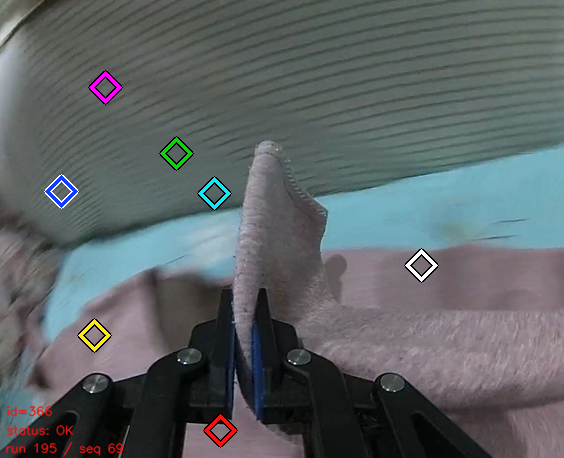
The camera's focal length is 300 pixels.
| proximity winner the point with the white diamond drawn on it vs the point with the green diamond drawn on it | the point with the white diamond drawn on it |
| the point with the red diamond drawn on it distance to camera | 8.1 inches |
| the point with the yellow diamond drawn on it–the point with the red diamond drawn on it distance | 10.0 inches |
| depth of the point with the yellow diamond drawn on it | 13.6 inches |
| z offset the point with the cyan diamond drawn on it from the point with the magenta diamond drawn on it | 3.7 inches |
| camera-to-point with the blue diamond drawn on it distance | 13.6 inches |
